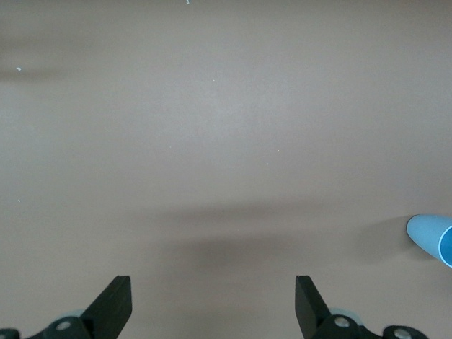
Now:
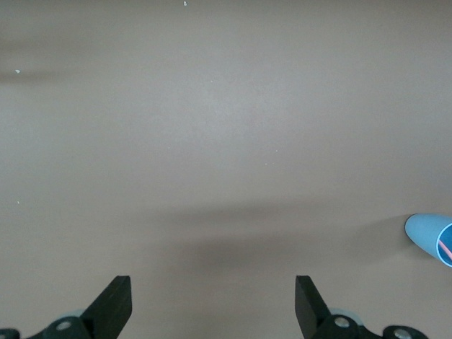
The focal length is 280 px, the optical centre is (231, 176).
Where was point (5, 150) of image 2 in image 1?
[5, 148]
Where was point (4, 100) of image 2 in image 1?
[5, 98]
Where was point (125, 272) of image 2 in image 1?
[126, 272]
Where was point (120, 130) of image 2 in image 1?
[121, 129]
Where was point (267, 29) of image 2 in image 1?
[270, 28]
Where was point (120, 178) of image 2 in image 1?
[121, 177]
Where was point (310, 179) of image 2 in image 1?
[312, 179]
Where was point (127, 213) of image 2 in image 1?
[128, 212]
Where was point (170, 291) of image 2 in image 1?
[171, 290]
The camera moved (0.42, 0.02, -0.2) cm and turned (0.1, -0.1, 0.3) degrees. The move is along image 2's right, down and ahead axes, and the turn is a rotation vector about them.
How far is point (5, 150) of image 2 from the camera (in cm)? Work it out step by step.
Match in image 1: (5, 148)
Lens distortion: small
With the camera's turn undone = (5, 148) rotated by (-0.1, 0.1, -0.3) degrees = (6, 150)
Shift in x = 6 − 5 = 1 px, too small to triangulate
Depth ≈ 52.2 cm
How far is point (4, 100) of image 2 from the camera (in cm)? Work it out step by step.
Match in image 1: (5, 98)
Lens distortion: small
With the camera's turn undone = (5, 98) rotated by (-0.1, 0.1, -0.3) degrees = (6, 100)
Shift in x = 6 − 4 = 2 px, too small to triangulate
Depth ≈ 51.1 cm
